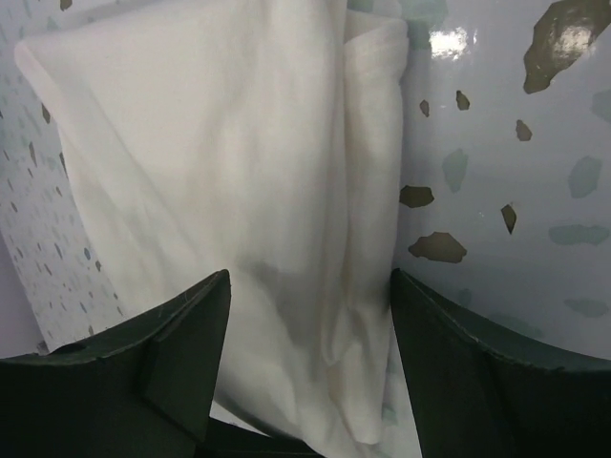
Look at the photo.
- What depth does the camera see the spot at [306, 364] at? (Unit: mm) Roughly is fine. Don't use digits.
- one hundred fifty-seven millimetres
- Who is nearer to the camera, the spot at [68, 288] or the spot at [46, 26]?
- the spot at [46, 26]
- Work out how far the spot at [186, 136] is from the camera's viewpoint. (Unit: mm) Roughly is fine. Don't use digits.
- one hundred fifty-six millimetres
